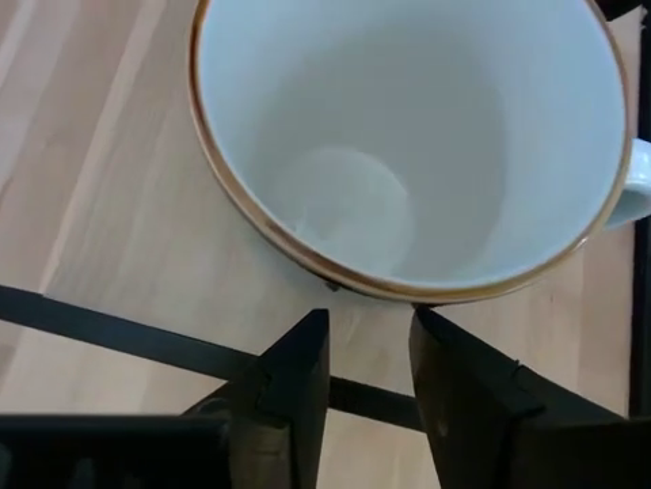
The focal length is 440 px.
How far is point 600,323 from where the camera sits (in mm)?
378

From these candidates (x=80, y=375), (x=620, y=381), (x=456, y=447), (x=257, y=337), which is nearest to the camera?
(x=456, y=447)

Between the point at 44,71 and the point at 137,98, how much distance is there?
21.7 centimetres

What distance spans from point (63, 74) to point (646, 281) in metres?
0.532

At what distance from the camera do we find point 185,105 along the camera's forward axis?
8.32 inches

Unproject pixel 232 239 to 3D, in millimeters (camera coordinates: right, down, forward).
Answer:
(-42, -2, 199)

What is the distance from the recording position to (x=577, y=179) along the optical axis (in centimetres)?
11.2

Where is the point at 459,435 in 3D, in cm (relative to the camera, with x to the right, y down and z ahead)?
(2.2, 3.1, 7.0)

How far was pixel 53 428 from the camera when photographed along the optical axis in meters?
0.034

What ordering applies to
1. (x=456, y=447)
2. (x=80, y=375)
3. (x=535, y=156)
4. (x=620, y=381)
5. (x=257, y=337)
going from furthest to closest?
(x=620, y=381) > (x=80, y=375) > (x=257, y=337) > (x=535, y=156) > (x=456, y=447)

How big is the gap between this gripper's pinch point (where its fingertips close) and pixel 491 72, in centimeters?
8.8

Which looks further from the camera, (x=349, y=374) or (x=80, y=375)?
(x=80, y=375)

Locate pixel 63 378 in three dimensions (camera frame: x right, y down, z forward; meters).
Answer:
(-0.186, 0.094, 0.306)

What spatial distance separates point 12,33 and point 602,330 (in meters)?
0.558

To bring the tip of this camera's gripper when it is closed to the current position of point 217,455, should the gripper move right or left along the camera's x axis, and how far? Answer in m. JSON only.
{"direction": "left", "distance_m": 0.018}

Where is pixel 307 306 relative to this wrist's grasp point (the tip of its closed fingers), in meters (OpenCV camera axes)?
(-0.018, 0.008, 0.089)

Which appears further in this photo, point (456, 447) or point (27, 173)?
point (27, 173)

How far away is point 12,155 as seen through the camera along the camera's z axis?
1.107 ft

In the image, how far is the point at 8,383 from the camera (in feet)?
0.984

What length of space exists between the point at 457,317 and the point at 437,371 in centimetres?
29.6

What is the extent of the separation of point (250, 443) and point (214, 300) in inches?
6.25

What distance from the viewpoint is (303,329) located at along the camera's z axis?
0.291 feet

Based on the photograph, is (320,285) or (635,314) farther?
(635,314)

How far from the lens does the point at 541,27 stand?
0.122 meters

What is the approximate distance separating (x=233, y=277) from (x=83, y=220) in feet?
0.231

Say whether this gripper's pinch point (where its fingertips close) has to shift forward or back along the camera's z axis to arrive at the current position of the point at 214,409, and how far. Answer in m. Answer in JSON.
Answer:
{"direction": "back", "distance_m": 0.051}

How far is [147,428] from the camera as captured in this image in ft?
0.111
